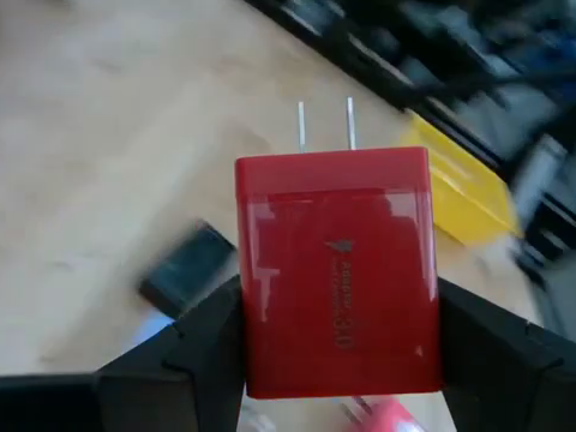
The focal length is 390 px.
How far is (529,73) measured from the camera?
0.568 meters

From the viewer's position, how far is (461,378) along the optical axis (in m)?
0.080

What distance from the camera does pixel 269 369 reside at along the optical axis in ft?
0.272

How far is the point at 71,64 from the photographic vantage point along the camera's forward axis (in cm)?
30.6

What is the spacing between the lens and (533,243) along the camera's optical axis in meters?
0.710

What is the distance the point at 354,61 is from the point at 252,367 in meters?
0.580

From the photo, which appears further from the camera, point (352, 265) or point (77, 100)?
point (77, 100)

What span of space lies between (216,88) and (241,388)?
0.348 metres

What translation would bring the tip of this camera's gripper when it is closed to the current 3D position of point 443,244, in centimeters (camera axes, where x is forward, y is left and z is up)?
(32.5, -16.3, -1.2)

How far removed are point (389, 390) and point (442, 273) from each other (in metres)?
0.344

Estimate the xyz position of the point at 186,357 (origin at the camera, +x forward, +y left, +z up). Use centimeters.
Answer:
(6.3, 1.7, -2.3)

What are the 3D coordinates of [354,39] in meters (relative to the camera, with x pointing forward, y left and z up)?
(0.597, -0.103, 0.273)

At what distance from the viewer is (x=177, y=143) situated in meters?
0.312

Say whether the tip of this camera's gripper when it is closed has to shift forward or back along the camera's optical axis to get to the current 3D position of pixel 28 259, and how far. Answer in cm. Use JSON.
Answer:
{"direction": "forward", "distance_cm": 9.6}

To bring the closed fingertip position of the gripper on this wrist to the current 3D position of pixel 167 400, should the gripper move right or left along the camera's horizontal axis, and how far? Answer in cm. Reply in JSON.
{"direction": "left", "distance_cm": 2.9}

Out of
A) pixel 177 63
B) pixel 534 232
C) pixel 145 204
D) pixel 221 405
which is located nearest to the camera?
pixel 221 405

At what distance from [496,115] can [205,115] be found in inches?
26.14

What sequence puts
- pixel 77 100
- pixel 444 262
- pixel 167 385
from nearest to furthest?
pixel 167 385
pixel 77 100
pixel 444 262

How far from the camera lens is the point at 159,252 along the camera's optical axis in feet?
0.807

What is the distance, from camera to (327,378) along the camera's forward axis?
0.082m

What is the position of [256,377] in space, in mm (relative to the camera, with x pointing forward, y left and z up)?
(83, 7, -35)

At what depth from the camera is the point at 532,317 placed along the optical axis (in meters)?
0.437

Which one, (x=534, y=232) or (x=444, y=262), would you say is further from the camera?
(x=534, y=232)

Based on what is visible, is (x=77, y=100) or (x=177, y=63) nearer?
(x=77, y=100)

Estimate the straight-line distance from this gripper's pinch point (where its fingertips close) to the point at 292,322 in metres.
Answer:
0.028

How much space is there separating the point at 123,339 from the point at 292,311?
15.6 centimetres

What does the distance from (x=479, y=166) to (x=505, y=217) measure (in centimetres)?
8.8
